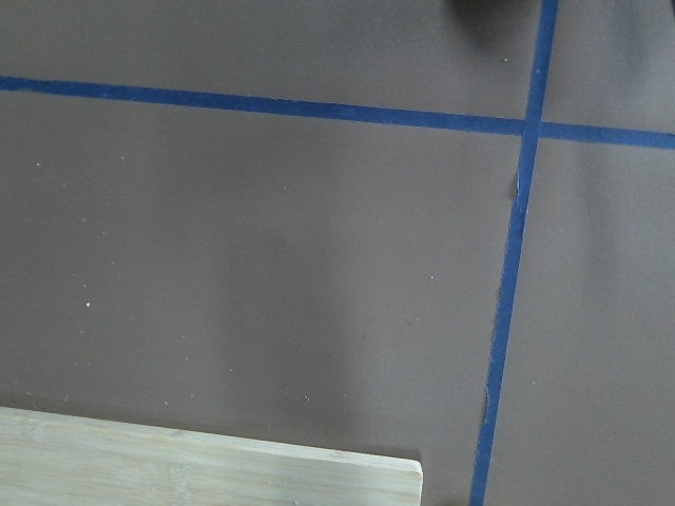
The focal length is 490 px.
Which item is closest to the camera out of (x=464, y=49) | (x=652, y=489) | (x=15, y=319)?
(x=464, y=49)

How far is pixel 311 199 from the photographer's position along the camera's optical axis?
337mm

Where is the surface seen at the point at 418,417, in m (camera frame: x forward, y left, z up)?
(0.349, -0.057, -0.119)

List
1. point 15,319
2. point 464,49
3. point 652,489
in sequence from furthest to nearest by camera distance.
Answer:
point 15,319
point 652,489
point 464,49

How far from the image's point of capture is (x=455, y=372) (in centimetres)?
34.3

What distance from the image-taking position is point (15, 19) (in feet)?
1.115

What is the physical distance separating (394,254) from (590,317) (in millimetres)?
138

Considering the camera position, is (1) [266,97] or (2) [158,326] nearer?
(1) [266,97]

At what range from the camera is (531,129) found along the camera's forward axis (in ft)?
1.048

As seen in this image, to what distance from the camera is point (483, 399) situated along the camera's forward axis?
1.125ft

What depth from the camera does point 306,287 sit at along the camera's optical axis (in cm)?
34.5

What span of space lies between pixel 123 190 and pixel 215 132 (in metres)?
0.079

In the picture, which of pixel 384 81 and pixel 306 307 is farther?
pixel 306 307

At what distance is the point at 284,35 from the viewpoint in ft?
1.069

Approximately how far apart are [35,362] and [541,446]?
14.87 inches

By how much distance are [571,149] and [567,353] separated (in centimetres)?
13.8

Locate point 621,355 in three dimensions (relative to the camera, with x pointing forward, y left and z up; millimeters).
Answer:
(332, -193, -71)

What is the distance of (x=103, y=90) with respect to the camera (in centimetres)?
34.1

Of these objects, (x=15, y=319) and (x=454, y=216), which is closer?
(x=454, y=216)

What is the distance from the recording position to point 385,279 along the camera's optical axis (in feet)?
1.114

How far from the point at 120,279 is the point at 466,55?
28.7cm

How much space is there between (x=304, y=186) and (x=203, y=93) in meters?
0.094

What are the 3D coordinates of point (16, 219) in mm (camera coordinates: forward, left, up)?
(357, 237, 23)
